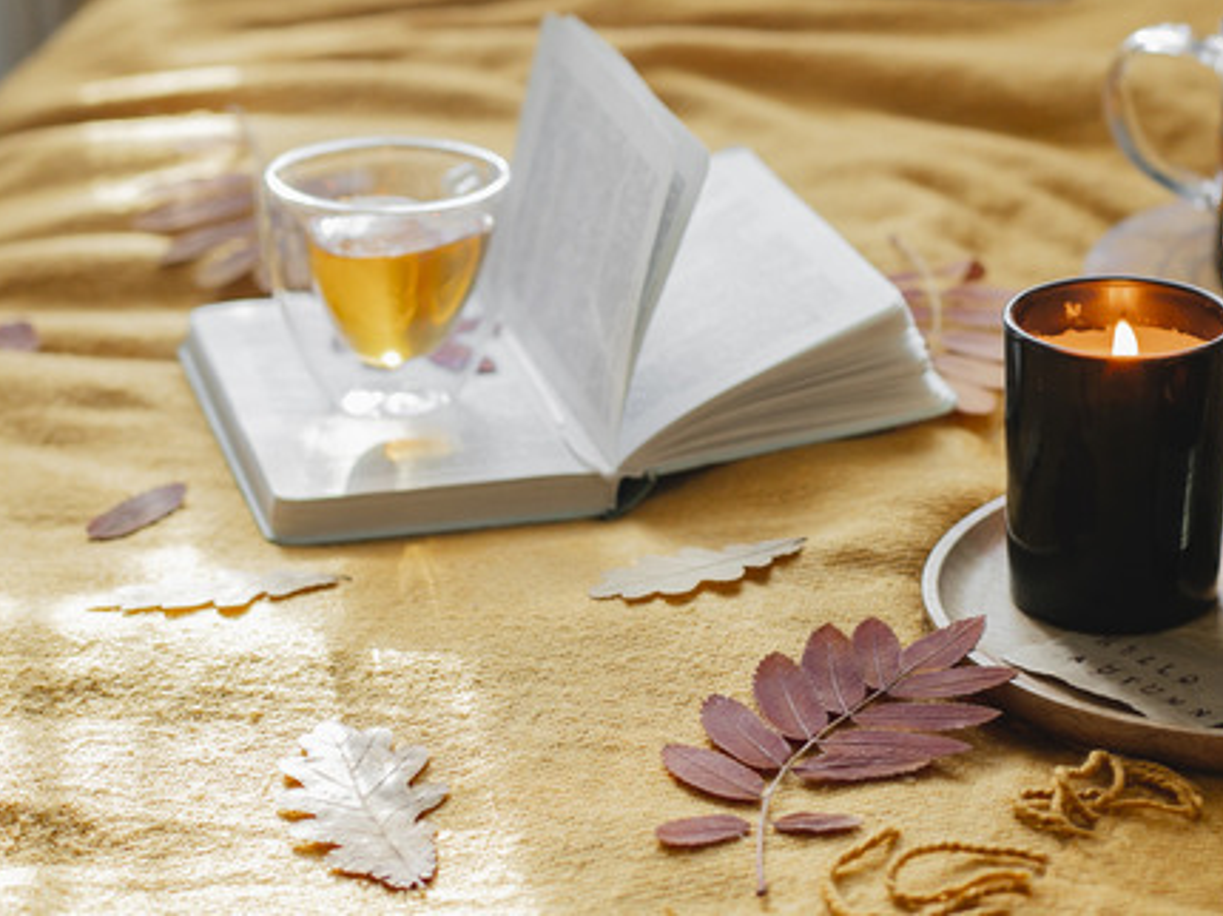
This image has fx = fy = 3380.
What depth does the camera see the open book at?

About 1.35 metres

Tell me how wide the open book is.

About 0.27 metres

